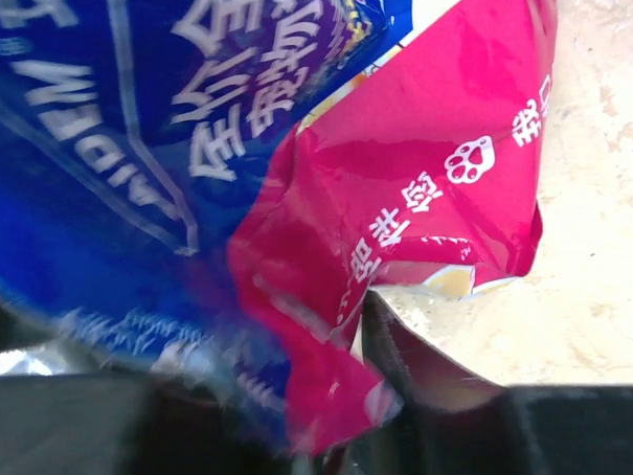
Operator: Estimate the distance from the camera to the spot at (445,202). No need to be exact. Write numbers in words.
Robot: seventeen centimetres
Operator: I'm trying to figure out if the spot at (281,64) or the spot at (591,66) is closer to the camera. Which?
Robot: the spot at (281,64)
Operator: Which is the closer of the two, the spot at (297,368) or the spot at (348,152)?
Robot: the spot at (297,368)
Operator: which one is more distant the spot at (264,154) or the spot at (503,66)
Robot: the spot at (503,66)
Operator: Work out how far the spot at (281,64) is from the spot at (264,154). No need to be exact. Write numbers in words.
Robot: two centimetres
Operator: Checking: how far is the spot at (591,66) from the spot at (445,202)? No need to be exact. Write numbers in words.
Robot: nineteen centimetres
